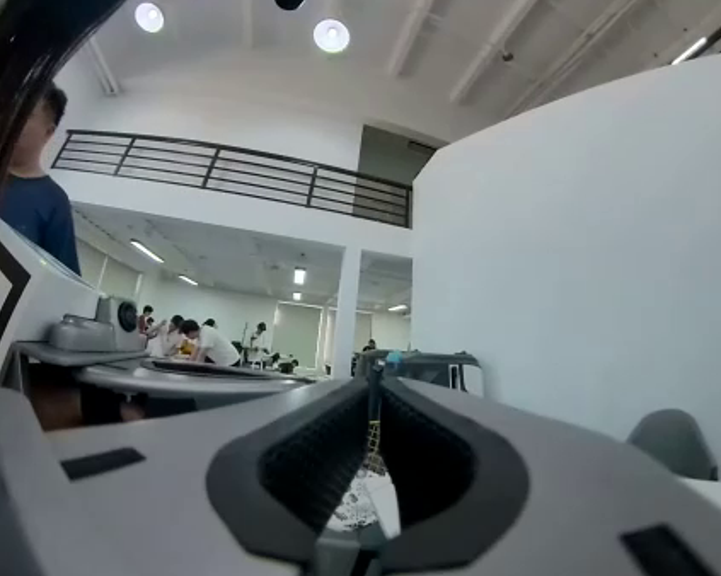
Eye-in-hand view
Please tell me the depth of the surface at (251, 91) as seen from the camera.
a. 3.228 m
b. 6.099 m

a

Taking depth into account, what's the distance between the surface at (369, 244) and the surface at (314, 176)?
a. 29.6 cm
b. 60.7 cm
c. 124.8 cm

c

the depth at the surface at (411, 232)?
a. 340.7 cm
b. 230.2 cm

a

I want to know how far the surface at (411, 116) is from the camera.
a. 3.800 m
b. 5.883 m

a

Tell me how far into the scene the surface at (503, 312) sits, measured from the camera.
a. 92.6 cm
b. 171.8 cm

b

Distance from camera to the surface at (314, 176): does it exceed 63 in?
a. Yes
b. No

a

